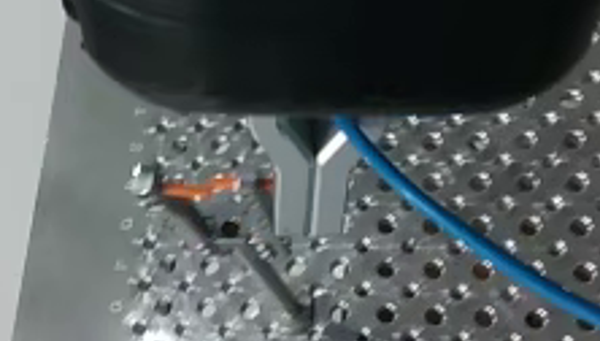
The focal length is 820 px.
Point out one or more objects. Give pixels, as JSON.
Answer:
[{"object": "thin blue cable", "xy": [544, 285]}]

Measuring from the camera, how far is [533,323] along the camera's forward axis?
0.351 meters

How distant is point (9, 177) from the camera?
1.386 feet

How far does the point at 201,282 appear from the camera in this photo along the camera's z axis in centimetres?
37.6

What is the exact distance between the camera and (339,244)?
37.2cm

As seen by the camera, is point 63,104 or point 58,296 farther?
point 63,104

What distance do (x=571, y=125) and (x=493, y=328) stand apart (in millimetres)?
99

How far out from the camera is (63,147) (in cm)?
41.2

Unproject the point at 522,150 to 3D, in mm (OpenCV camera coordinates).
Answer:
(99, -9, 375)

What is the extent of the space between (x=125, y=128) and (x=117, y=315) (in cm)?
9.5

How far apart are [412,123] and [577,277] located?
0.320 ft

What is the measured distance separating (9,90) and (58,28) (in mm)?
44

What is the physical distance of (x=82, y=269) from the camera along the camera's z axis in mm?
386

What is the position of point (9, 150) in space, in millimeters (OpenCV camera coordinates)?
(-154, -11, 428)

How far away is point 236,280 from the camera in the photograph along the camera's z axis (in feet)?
1.228

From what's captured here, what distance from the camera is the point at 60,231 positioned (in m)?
0.395
